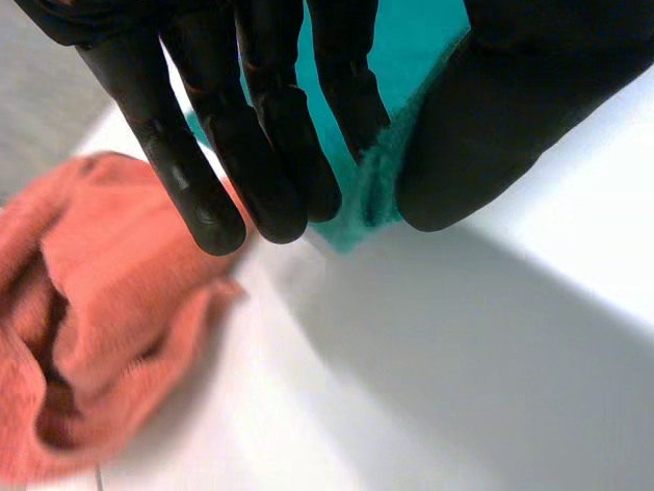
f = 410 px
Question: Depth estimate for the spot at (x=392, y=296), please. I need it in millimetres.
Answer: 207

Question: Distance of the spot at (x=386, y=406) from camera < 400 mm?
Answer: Yes

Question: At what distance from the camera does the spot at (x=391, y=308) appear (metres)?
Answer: 0.20

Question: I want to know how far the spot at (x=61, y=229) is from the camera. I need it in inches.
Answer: 11

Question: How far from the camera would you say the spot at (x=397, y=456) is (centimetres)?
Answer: 18

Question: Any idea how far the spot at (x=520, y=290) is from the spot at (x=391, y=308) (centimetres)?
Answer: 6

